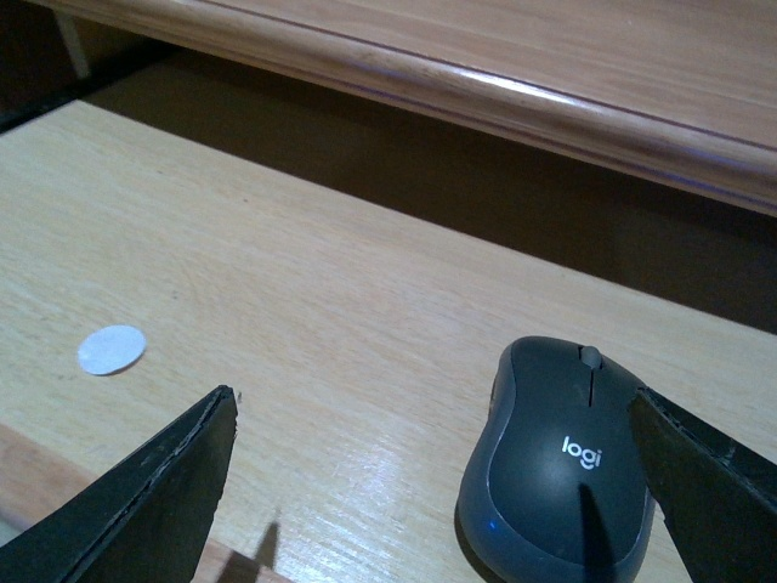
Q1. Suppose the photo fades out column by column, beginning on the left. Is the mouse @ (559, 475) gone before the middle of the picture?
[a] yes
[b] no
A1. b

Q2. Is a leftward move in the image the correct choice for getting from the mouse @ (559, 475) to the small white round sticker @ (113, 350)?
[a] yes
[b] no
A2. a

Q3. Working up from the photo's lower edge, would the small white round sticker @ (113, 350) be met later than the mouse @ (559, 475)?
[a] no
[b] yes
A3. b

